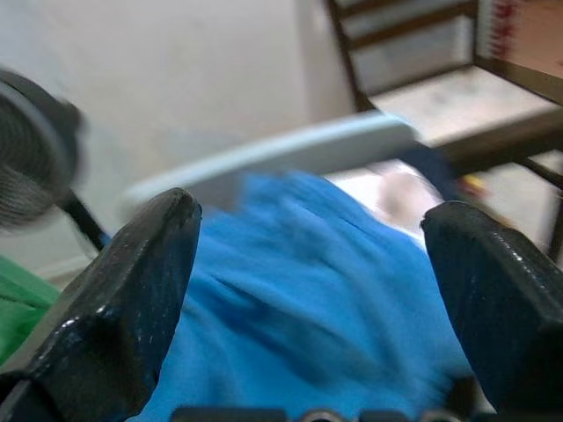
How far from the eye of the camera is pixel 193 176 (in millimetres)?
430

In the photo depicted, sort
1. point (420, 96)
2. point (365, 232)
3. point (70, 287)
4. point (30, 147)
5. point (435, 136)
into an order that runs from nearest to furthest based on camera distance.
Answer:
1. point (70, 287)
2. point (365, 232)
3. point (30, 147)
4. point (435, 136)
5. point (420, 96)

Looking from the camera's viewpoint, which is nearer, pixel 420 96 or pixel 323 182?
pixel 323 182

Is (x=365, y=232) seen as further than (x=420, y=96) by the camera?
No

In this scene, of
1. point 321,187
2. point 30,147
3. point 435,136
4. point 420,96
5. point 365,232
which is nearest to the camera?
point 365,232

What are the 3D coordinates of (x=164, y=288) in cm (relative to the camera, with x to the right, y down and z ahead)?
(-2.5, 1.7, 7.5)

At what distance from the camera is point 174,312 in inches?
3.28

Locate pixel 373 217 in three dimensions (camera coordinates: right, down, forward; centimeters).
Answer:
(7.6, 0.8, 29.7)

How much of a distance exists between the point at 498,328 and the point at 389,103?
33.28 inches

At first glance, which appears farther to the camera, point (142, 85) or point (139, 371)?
point (142, 85)

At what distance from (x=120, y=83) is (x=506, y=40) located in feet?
3.393

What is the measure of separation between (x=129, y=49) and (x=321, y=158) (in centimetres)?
72.4

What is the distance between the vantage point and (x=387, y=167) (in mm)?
346

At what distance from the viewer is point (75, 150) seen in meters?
0.551

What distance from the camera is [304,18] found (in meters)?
0.886

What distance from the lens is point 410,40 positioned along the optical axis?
94.0 centimetres

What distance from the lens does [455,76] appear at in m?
0.848

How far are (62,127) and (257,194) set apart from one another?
38.8cm

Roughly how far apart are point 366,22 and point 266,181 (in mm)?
730

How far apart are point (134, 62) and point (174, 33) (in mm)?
131

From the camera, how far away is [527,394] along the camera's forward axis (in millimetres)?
64

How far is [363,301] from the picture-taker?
204mm

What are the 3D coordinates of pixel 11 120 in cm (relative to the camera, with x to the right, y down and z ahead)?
(-37.9, -12.3, 48.9)
